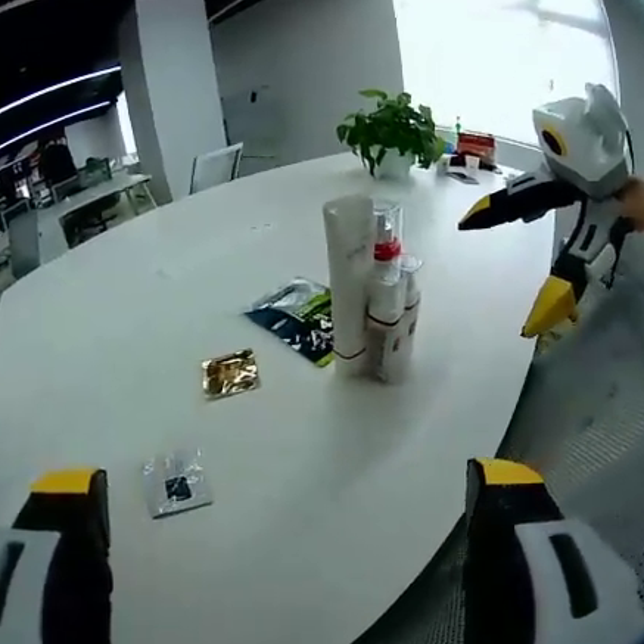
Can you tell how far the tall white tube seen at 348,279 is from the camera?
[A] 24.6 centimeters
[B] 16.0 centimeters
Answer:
A
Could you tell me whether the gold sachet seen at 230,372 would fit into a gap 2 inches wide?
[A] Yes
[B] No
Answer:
B
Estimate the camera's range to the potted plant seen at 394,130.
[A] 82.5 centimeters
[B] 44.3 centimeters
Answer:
A
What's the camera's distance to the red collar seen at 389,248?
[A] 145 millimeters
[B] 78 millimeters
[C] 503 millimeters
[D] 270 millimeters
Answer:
D
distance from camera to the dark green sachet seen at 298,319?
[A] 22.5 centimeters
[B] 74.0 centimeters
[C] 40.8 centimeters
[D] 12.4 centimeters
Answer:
C
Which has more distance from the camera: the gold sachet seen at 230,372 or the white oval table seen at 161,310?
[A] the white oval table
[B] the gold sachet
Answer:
A
